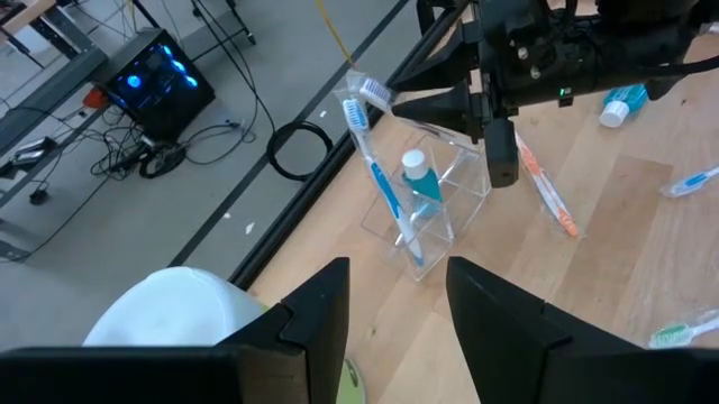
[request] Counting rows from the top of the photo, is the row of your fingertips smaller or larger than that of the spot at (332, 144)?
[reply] larger
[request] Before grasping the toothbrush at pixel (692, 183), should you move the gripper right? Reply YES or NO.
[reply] YES
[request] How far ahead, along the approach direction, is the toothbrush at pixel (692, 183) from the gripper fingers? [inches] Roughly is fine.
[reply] 9
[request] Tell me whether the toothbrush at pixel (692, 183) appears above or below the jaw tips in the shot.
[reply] above
